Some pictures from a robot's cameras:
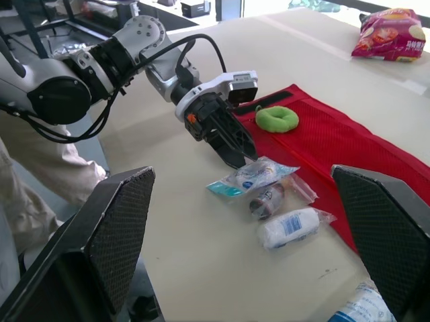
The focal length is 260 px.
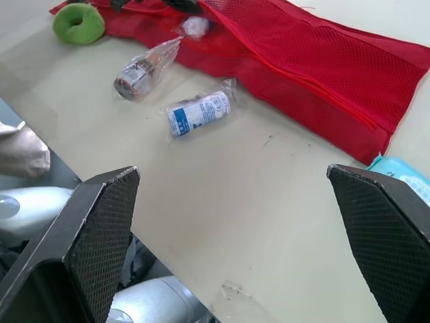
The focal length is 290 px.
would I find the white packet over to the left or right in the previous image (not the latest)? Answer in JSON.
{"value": "right"}
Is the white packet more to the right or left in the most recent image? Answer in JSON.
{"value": "left"}
